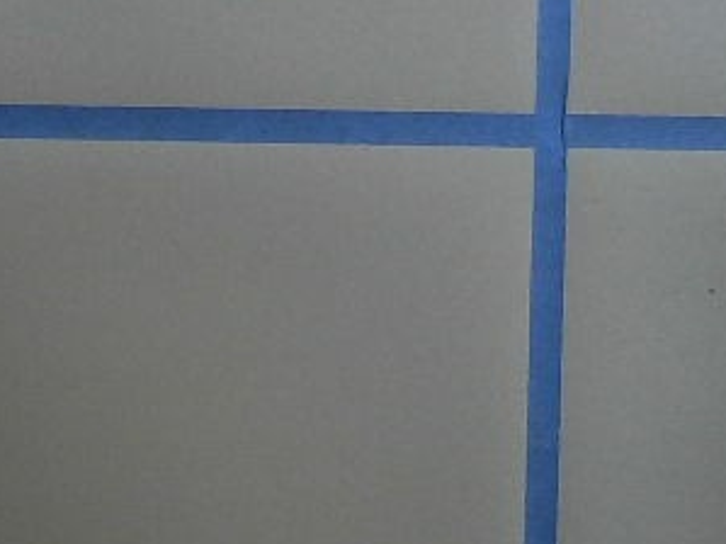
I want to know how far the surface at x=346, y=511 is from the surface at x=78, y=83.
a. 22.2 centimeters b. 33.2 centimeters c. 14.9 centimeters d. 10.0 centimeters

c

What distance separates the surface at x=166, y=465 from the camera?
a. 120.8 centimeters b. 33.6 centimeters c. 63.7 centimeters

b

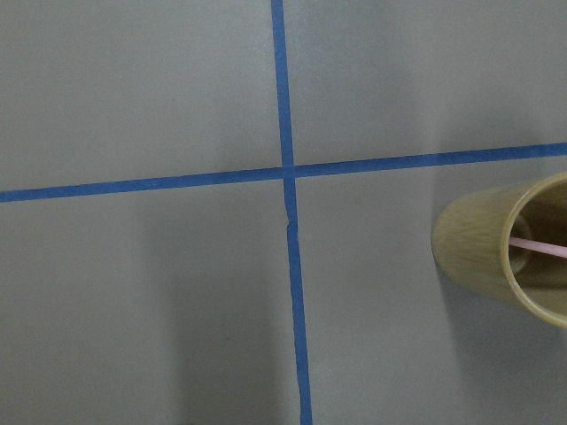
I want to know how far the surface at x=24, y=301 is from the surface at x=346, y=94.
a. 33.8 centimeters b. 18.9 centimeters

a

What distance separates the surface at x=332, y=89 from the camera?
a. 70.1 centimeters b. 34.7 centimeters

b

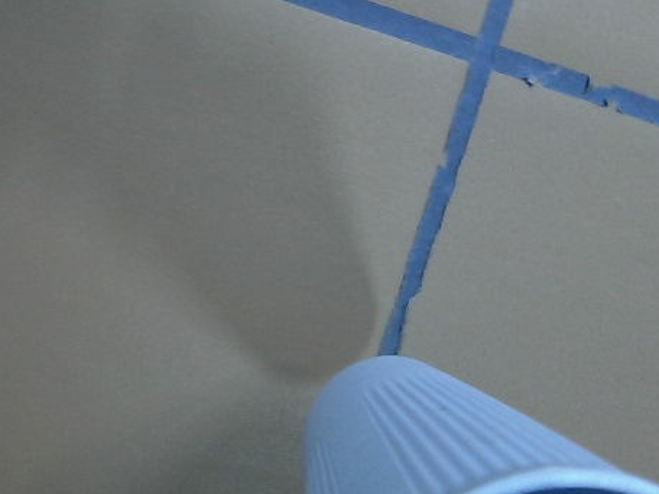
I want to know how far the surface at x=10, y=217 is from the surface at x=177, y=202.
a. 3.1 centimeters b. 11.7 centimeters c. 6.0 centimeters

c

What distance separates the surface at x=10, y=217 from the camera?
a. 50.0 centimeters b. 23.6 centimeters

b

